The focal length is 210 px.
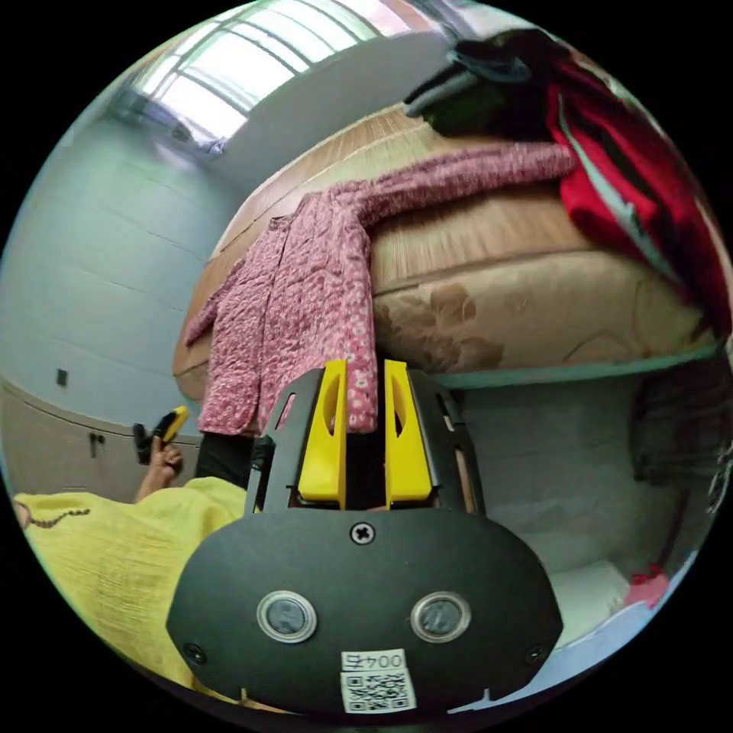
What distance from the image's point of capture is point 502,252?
232 millimetres

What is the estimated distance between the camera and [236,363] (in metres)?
0.444

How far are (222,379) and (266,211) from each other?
0.863 m

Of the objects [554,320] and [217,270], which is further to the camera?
[217,270]

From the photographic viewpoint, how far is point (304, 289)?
1.219ft

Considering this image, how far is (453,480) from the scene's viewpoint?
6.3 cm

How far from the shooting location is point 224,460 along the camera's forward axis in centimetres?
36.9

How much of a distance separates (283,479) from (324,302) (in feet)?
1.033

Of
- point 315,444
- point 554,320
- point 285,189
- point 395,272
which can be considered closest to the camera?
point 315,444

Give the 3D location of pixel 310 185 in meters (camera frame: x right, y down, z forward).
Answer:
(-0.228, -0.735, 0.618)

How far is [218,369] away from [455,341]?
546 millimetres

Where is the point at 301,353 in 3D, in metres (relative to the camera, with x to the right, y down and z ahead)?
(-0.110, -0.035, 0.338)

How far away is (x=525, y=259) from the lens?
8.35 inches

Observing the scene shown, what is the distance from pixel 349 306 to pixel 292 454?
0.779 ft

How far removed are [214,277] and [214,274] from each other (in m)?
0.043

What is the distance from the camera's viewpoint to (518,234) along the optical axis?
0.729ft

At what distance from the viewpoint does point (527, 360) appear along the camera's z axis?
0.914ft

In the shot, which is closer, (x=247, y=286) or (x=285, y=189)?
(x=247, y=286)

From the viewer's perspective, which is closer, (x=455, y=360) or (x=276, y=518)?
(x=276, y=518)

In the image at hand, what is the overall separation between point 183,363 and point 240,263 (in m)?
0.583

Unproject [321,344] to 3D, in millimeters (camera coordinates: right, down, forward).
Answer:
(-72, -46, 317)

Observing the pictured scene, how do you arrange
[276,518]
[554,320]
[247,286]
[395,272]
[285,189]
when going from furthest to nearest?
[285,189] > [247,286] > [395,272] > [554,320] > [276,518]

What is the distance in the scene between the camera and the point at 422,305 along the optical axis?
0.929ft
